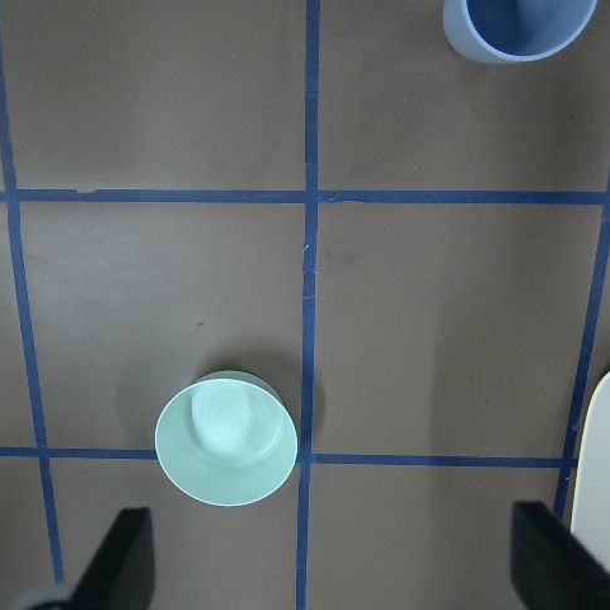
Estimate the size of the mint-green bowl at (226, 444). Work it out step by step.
True size ≈ 11.3 cm
Edge pixels: (167, 475), (283, 409)
Size in the image = sqrt((283 - 167)^2 + (475 - 409)^2) = 133 px
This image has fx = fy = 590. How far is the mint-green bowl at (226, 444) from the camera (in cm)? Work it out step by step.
Depth = focal length * true size / size in the image = 590 * 11.3 / 133 = 50.1 cm
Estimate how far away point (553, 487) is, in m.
0.539
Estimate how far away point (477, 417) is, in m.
0.521
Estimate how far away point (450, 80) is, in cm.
44.0
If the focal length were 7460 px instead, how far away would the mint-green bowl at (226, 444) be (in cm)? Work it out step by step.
Depth = focal length * true size / size in the image = 7460 * 11.3 / 133 = 633.8 cm
